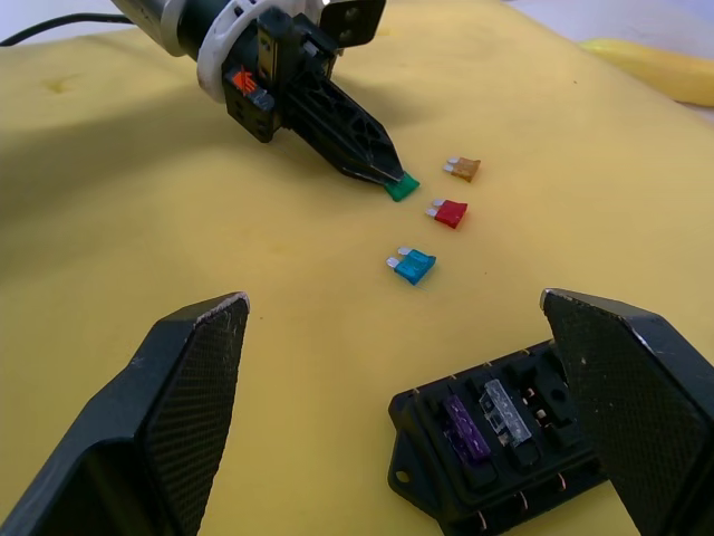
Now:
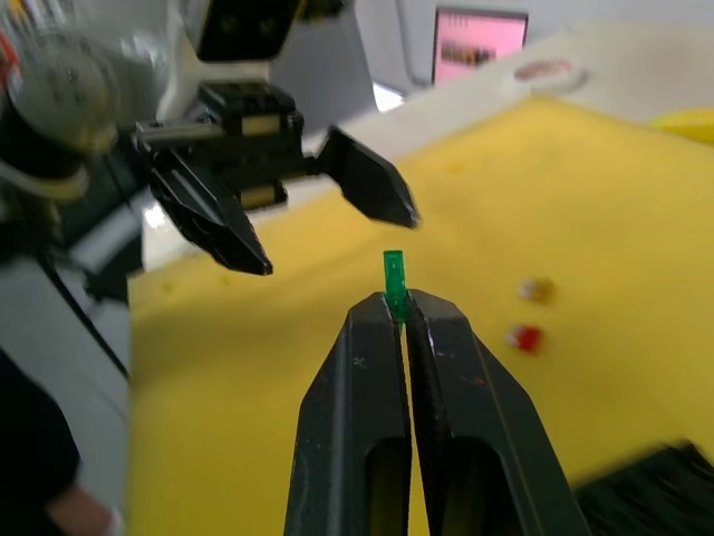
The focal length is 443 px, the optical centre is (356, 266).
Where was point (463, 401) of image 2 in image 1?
on the gripper
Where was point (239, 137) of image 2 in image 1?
out of view
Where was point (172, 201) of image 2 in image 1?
out of view
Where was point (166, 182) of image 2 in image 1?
out of view
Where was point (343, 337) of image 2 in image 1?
on the gripper
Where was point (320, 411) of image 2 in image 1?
on the gripper
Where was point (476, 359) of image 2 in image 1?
on the gripper
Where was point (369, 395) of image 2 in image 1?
on the gripper
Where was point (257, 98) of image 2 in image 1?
out of view
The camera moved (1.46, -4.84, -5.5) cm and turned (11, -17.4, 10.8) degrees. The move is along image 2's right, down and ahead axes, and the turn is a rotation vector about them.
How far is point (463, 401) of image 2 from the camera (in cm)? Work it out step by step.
In image 1: it moves with the camera, so can't triangulate
Depth: about 6.2 cm
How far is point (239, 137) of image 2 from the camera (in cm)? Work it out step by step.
In image 1: out of view, so can't triangulate
Depth: about 19.5 cm
